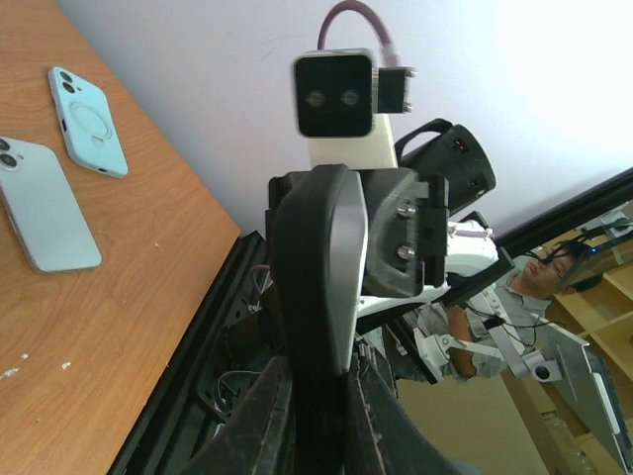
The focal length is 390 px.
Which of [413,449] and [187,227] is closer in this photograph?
[413,449]

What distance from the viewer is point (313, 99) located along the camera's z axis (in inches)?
7.87

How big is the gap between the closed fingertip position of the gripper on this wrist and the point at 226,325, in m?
0.442

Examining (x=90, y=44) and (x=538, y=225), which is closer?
(x=90, y=44)

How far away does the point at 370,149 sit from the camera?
0.710ft

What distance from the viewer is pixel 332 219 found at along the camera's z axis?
0.079 metres

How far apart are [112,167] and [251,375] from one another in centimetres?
31.4

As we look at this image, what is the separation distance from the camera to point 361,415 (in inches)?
2.52

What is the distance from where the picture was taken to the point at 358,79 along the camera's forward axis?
195 millimetres

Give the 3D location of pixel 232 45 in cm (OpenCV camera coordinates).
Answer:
(-13.4, -32.2, 63.9)

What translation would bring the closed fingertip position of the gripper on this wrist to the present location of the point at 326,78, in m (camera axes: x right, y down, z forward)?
(0.005, -0.116, 0.100)

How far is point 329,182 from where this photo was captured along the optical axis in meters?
0.088

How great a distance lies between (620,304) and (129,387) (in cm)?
436.4

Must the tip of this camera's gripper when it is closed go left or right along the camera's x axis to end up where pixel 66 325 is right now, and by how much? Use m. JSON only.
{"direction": "left", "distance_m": 0.216}

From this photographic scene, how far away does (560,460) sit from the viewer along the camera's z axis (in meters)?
2.878

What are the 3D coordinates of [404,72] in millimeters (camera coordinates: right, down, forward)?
(46, -84, 195)

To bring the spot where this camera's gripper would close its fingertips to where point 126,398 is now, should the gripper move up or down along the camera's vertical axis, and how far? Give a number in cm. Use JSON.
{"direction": "down", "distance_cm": 10.9}

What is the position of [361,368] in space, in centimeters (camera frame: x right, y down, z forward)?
(1.0, 2.8, 8.2)

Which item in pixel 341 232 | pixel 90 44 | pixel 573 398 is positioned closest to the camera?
pixel 341 232

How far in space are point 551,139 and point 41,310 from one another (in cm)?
77.2

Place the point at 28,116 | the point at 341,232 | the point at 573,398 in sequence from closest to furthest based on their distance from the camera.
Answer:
the point at 341,232 → the point at 28,116 → the point at 573,398

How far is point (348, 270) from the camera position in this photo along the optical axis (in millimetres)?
85

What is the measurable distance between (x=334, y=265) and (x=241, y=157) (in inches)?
26.17

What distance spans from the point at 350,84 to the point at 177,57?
56.5 cm

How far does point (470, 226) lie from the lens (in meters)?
0.490

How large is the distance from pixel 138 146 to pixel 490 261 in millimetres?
520

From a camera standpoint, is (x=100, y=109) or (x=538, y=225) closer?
(x=100, y=109)
